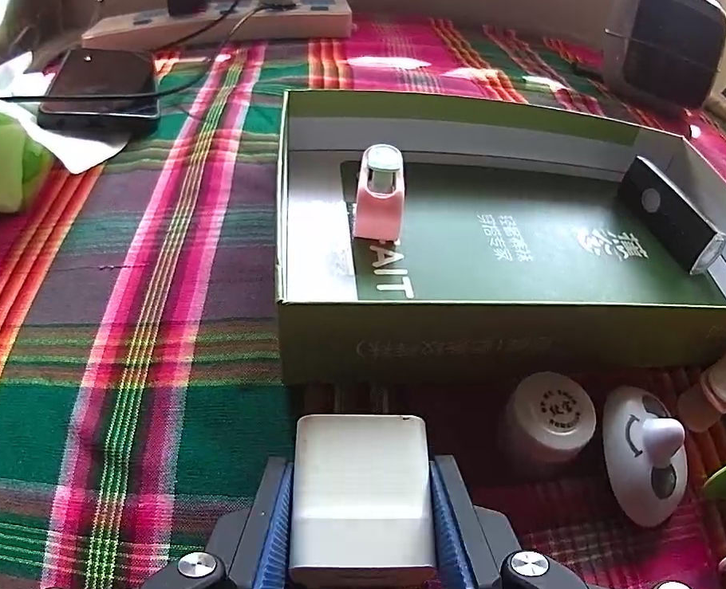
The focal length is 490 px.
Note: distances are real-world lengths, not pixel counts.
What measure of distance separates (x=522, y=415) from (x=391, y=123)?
0.166 meters

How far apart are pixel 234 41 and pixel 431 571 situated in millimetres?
439

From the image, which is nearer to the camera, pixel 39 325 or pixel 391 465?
pixel 391 465

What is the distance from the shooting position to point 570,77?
16.25 inches

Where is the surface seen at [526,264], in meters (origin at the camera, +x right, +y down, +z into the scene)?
(0.068, -0.013, 0.196)

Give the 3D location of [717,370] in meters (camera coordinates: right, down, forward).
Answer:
(0.126, 0.023, 0.140)

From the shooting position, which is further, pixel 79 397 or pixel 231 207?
pixel 231 207

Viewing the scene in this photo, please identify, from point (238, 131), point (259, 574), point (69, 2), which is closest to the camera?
point (259, 574)

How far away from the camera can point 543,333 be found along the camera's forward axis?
0.139m

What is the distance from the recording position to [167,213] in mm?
207

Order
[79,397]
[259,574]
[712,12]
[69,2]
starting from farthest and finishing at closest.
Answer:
[69,2]
[712,12]
[79,397]
[259,574]

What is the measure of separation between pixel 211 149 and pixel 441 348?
0.553ft

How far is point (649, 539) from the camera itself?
11.8cm

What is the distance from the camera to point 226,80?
0.319 meters

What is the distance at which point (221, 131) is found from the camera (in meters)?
0.253

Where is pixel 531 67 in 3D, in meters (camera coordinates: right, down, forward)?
(0.158, -0.218, 0.411)

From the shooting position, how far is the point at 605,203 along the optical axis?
0.240m

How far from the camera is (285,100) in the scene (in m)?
0.217

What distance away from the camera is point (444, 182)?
0.233 meters

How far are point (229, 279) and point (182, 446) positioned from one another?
6.9 centimetres

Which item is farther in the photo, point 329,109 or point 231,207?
point 329,109

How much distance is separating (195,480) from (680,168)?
1.009 feet

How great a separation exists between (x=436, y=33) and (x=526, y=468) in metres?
0.455
